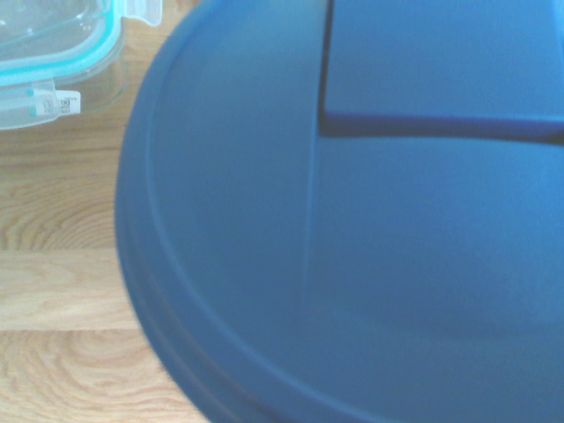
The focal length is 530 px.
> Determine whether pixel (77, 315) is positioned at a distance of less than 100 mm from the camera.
no
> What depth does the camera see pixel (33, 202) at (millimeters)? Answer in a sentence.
The depth of pixel (33, 202) is 347 mm.
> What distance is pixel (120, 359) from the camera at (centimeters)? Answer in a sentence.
The depth of pixel (120, 359) is 30.3 cm.
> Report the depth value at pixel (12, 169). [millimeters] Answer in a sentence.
Measured from the camera, pixel (12, 169) is 358 mm away.
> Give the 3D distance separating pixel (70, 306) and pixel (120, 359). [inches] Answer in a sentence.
The direct distance between pixel (70, 306) and pixel (120, 359) works out to 1.8 in.
